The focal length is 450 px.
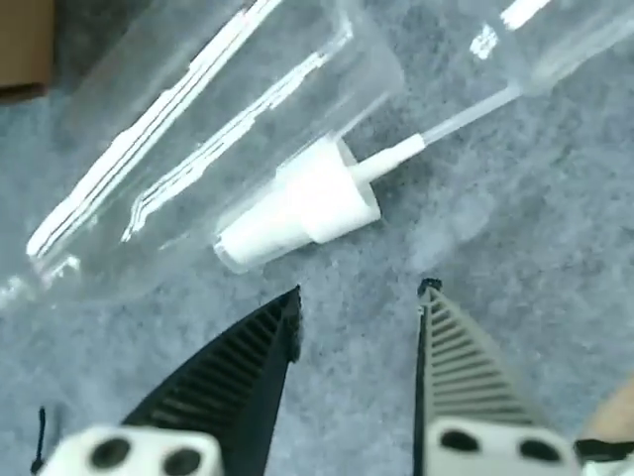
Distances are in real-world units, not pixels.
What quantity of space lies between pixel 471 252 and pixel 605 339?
2.24 inches

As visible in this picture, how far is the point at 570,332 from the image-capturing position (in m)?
0.14

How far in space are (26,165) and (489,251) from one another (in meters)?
0.14

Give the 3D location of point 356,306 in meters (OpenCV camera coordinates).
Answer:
(0.012, 0.022, 0.144)

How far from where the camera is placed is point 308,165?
11.3 centimetres

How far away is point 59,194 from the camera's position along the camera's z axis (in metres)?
0.13

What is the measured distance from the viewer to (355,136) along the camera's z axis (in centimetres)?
12.0

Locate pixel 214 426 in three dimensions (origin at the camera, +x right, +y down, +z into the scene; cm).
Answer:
(-2.0, 3.6, 8.6)

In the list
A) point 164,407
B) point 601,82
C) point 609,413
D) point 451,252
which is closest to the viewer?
point 164,407

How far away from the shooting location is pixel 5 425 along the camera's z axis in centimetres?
17.7

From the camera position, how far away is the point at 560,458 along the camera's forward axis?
0.233ft

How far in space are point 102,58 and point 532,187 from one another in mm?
119

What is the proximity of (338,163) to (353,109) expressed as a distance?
0.02 m

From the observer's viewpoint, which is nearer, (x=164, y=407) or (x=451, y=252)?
(x=164, y=407)

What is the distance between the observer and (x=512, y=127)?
0.385ft

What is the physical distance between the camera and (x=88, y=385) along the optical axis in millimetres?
165

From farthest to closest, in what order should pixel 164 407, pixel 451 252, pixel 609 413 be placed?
pixel 609 413, pixel 451 252, pixel 164 407

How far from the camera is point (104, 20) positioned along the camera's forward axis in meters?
0.11

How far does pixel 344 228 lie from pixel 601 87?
0.240 feet

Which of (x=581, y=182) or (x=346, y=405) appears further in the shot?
(x=346, y=405)

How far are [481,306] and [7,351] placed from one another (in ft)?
0.54

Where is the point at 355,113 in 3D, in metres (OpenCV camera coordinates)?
(0.010, -0.032, 0.117)
